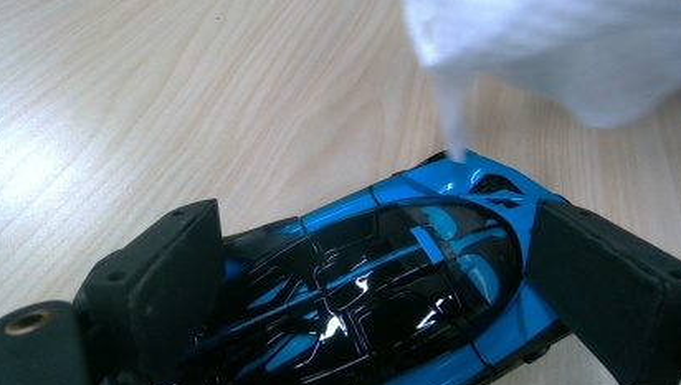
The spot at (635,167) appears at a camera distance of 0.154 meters.
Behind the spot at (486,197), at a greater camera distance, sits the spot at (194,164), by 0.040 meters.
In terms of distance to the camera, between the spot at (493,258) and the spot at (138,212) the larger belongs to the spot at (138,212).
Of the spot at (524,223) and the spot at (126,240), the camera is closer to the spot at (524,223).
